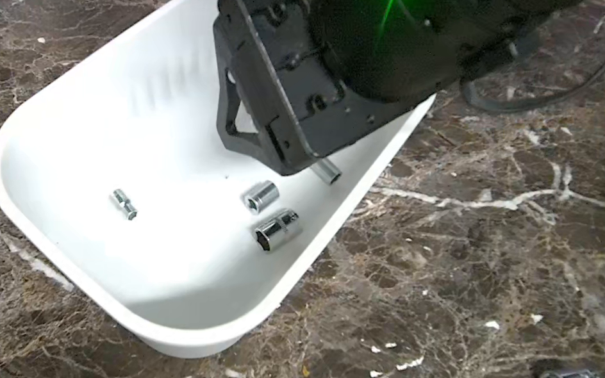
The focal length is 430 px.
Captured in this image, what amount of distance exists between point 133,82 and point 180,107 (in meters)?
0.044

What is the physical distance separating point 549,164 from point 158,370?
310 mm

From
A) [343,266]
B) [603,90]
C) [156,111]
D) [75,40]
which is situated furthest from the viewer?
[603,90]

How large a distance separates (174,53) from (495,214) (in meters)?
0.240

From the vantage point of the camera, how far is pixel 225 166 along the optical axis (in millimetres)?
293

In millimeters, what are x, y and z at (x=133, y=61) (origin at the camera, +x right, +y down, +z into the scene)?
(-106, -74, 264)

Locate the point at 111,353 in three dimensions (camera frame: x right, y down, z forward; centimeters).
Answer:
(-10.3, 8.3, 21.1)

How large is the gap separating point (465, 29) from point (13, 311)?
0.240m

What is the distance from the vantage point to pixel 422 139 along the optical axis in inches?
13.80

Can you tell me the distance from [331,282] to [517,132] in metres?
0.201

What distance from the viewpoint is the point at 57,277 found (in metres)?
0.227

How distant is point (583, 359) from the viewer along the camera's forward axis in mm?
275

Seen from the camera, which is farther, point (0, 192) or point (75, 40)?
point (75, 40)

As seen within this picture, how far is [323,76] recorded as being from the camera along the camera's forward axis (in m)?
0.169

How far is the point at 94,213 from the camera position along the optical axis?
0.250 m

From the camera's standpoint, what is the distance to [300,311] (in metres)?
0.251

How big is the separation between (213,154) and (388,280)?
0.137m

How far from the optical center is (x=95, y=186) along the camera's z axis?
26.1 centimetres

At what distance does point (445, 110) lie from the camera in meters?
0.373

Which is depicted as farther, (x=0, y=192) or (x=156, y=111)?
(x=156, y=111)

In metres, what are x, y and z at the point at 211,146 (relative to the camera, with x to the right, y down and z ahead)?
(-0.066, -0.027, 0.300)

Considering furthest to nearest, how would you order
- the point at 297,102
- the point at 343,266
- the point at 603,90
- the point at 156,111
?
the point at 603,90, the point at 156,111, the point at 343,266, the point at 297,102

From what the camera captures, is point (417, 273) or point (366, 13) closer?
point (366, 13)
